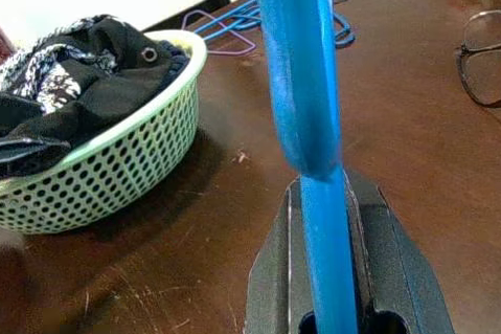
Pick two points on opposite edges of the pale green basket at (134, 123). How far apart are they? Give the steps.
Real size: about 20.5 cm
Edges: (17, 230), (204, 61)
Apparent size = sqrt((204 - 17)^2 + (230 - 61)^2) = 252 px
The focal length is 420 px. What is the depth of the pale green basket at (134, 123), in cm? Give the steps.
Depth = focal length * real size / apparent size = 420 * 20.5 / 252 = 34.2 cm
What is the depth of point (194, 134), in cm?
42.1
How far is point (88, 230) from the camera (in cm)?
36.4
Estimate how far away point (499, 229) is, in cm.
24.7
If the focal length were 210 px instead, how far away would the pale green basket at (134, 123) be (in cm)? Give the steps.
Depth = focal length * real size / apparent size = 210 * 20.5 / 252 = 17.1 cm
